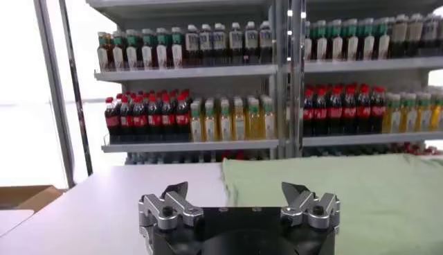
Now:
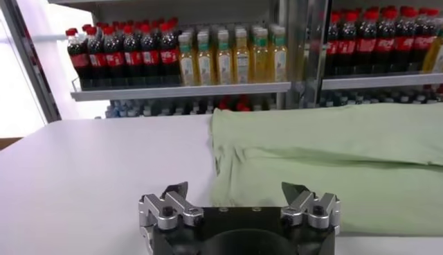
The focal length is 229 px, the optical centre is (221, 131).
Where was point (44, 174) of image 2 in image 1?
[111, 195]
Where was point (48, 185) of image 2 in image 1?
[116, 200]
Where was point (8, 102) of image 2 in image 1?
[35, 154]
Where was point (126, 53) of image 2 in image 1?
[149, 116]
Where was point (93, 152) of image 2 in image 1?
[138, 183]
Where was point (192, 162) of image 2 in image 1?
[204, 189]
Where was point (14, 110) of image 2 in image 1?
[38, 161]
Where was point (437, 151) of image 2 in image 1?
[357, 183]
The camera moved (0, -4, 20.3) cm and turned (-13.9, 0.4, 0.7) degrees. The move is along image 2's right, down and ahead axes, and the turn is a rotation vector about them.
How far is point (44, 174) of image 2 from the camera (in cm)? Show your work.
Same point in image 1: (111, 195)
Lens distortion: small
Without the rotation = (111, 195) rotated by (13.9, -0.4, -0.7) degrees = (114, 139)
Parallax in x = 114 − 44 = 70 px
Pixels from centre = 114 − 221 = -107 px
Depth = (focal length × move right − pixels from centre × move ahead) ÷ parallax = (229 × 0 − (-107) × 20.3) ÷ 70 = (0 − (-2172.1)) ÷ 70 = 2172.1 ÷ 70 = 31.0 cm
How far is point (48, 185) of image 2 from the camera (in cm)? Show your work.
Same point in image 1: (116, 200)
Lens distortion: small
Without the rotation = (116, 200) rotated by (13.9, -0.4, -0.7) degrees = (119, 144)
Parallax in x = 119 − 48 = 71 px
Pixels from centre = 119 − 221 = -102 px
Depth = (focal length × move right − pixels from centre × move ahead) ÷ parallax = (229 × 0 − (-102) × 20.3) ÷ 71 = (0 − (-2070.6)) ÷ 71 = 2070.6 ÷ 71 = 29.2 cm
